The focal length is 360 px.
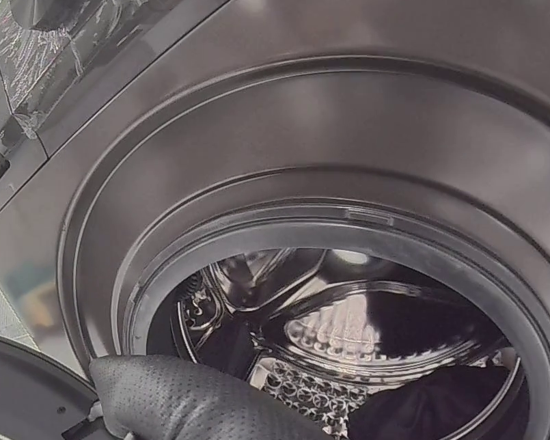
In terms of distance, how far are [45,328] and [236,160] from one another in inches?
11.22

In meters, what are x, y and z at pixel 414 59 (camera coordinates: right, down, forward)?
(0.057, -0.062, 0.136)

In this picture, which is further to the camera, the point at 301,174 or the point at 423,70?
the point at 301,174

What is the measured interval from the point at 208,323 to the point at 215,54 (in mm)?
498

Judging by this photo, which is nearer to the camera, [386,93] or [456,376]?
[386,93]

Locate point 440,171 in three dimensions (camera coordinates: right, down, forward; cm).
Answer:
(7.3, -2.1, 15.7)

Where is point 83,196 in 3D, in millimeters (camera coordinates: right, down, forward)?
(-126, -17, 213)

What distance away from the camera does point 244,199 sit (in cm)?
19.0

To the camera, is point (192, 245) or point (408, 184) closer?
point (408, 184)

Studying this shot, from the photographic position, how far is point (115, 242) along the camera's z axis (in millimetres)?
228

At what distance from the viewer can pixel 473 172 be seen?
15.2 centimetres

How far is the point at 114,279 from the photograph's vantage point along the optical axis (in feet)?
0.80

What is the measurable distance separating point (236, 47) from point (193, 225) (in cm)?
10.2

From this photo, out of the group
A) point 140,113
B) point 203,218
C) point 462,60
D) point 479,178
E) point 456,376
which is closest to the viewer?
point 462,60

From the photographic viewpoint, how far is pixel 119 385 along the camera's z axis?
90 millimetres

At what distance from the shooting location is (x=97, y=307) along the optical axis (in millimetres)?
264

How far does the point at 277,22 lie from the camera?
0.464 ft

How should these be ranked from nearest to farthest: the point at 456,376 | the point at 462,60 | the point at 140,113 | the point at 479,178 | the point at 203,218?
the point at 462,60 → the point at 479,178 → the point at 140,113 → the point at 203,218 → the point at 456,376

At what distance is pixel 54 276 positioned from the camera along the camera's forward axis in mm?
259

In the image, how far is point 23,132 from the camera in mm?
196

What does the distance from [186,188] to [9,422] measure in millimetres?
268

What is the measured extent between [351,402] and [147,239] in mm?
435

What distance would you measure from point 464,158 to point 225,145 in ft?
0.36
